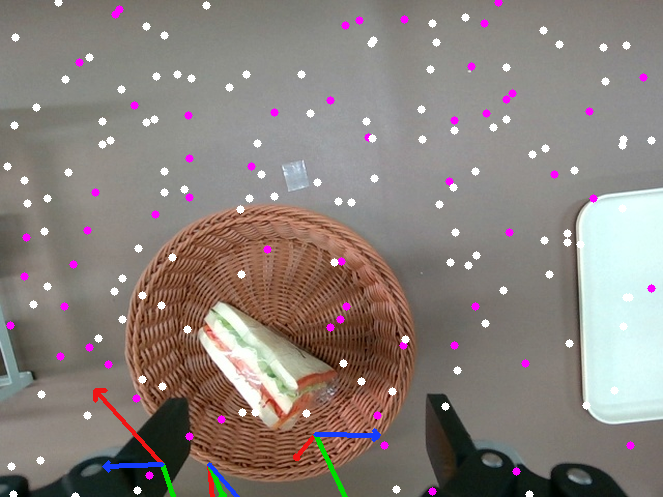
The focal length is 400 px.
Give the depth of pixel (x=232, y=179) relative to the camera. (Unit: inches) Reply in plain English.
I'd say 17.5 inches.
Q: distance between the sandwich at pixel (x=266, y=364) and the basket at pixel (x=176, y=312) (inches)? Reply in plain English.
Close to 5.7 inches.
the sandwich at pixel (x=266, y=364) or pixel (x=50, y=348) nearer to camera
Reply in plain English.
Pretty sure it's the sandwich at pixel (x=266, y=364).
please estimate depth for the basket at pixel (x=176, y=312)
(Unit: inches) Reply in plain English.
17.6 inches, roughly.
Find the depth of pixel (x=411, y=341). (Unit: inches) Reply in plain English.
I'd estimate 16.0 inches.
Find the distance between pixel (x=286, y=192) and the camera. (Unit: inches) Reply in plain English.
Maybe 17.6 inches.
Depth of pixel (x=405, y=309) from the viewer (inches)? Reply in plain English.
About 15.8 inches.
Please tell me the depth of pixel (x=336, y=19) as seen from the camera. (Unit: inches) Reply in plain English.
Estimated at 16.7 inches.
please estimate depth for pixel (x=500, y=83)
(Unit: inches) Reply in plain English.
The depth is 16.9 inches.
